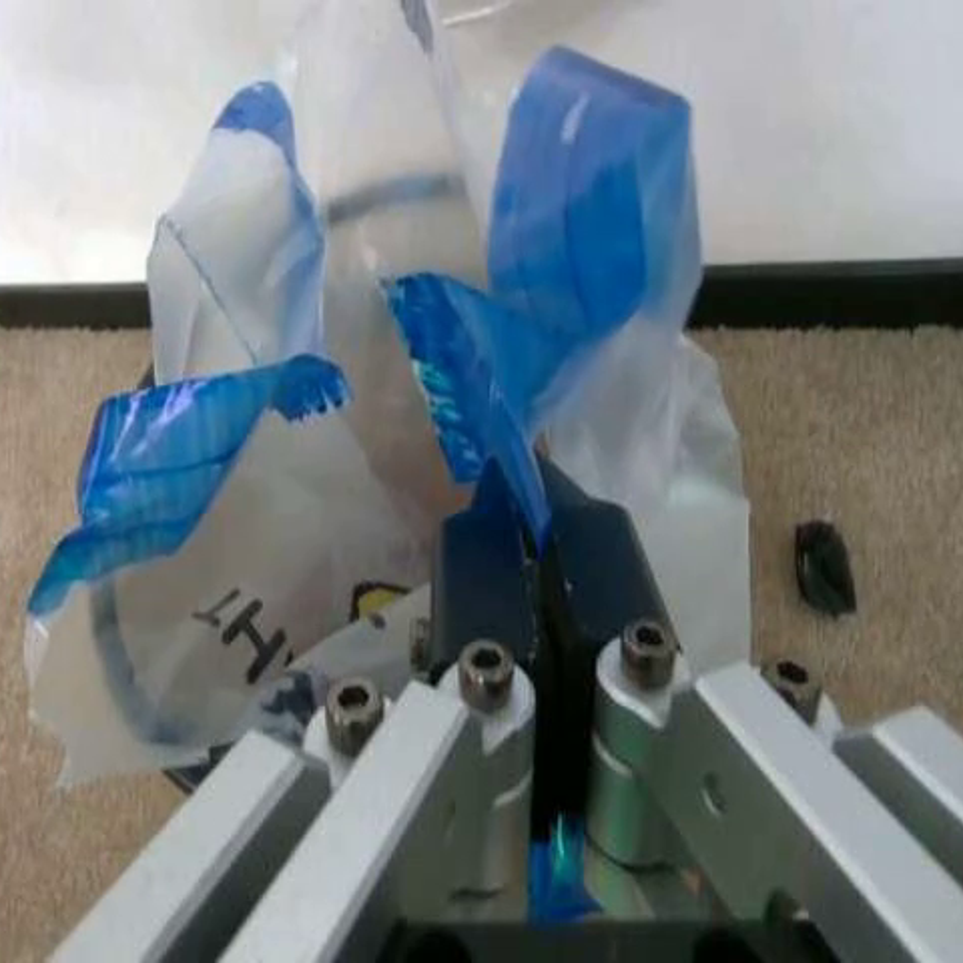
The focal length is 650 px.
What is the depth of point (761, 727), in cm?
7.3
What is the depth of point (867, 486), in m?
0.473
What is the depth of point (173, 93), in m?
0.554
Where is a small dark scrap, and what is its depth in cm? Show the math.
Position in the image: (823, 566)
Edges: (798, 572), (849, 564)
Span in the image = sqrt((849 - 798)**2 + (572 - 564)**2) = 52 px
Real span ~ 3.3 cm
Depth = focal length * real span / span in the image = 650 * 3.3 / 52 = 41.2 cm
